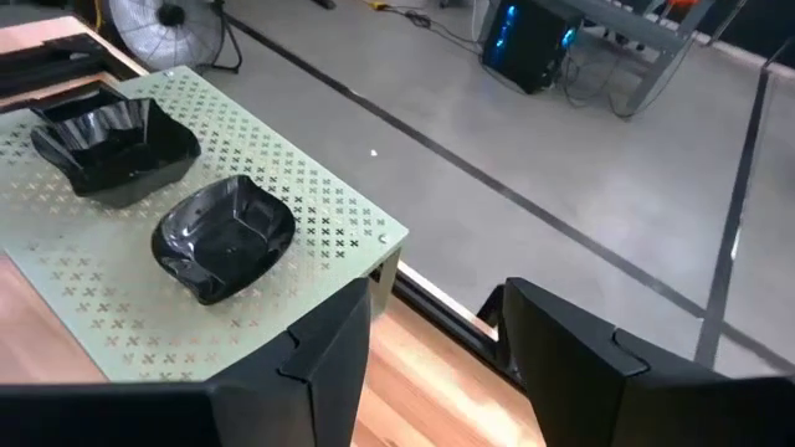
Looking through the camera, the small glossy black square dish located at (221, 236) is about 289 millimeters away.
The horizontal offset in the image from the tool tip to the small glossy black square dish located at (221, 236) is 143 millimeters to the left.
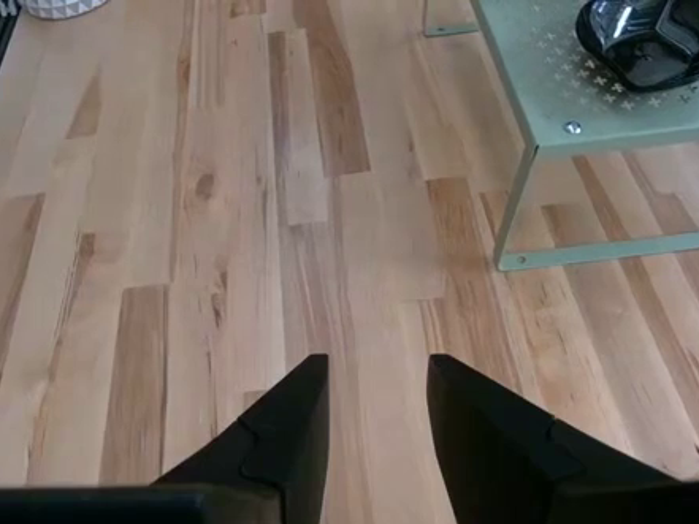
Looking through the camera, the wavy black dish located at (666, 41) is about 288 millimeters away.
The horizontal offset in the image from the tool tip to the wavy black dish located at (666, 41) is 175 millimeters to the right.
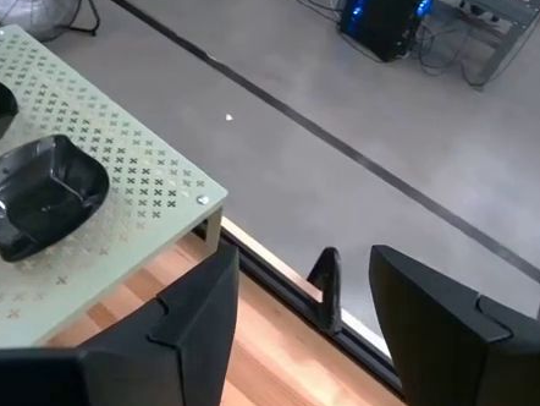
Looking through the camera, the small glossy black square dish located at (33, 196) is about 286 millimeters away.
The horizontal offset in the image from the tool tip to the small glossy black square dish located at (33, 196) is 185 millimeters to the left.
